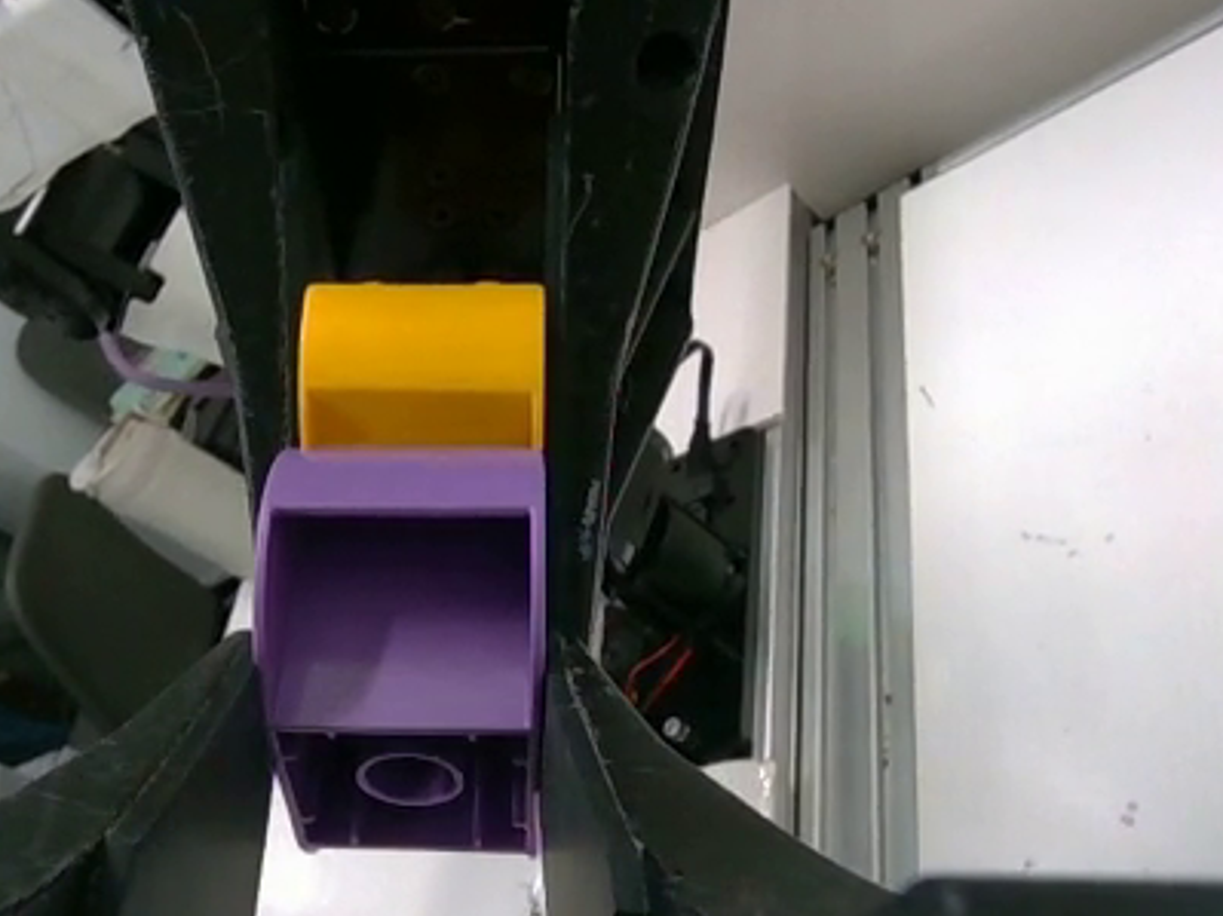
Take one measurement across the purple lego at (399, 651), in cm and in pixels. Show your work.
Actual size ≈ 3.2 cm
Edges: (255, 651), (544, 651)
Apparent size = 544 - 255 = 289 px
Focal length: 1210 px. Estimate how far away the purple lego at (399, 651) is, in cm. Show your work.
Distance = focal length · actual size / apparent size = 1210 · 3.2 / 289 = 13.4 cm
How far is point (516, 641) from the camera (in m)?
0.135
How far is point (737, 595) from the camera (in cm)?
62.2
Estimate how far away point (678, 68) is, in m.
0.153
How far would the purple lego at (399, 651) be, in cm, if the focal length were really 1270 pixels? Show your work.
Distance = focal length · actual size / apparent size = 1270 · 3.2 / 289 = 14.1 cm
